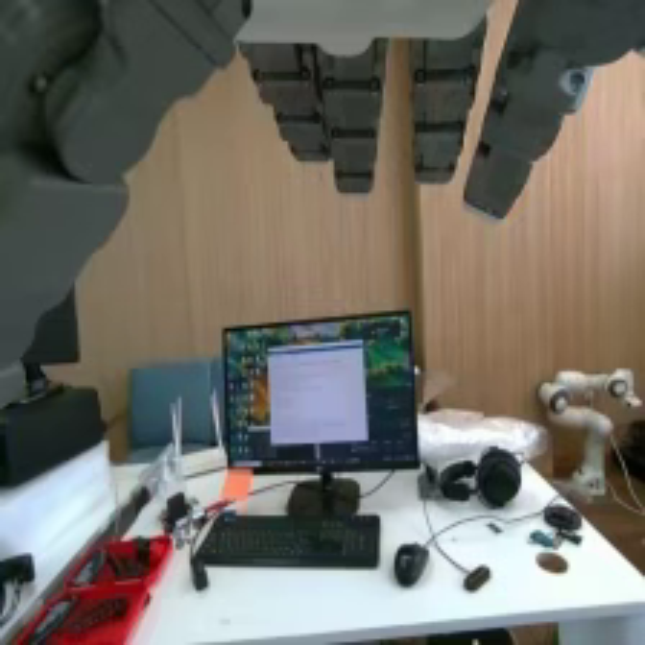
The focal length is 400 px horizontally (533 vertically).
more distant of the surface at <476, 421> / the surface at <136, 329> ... the surface at <136, 329>
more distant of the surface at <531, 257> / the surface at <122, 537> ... the surface at <531, 257>
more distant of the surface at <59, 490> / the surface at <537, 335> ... the surface at <537, 335>
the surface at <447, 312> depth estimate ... 2.44m
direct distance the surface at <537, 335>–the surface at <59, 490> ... 2.52m
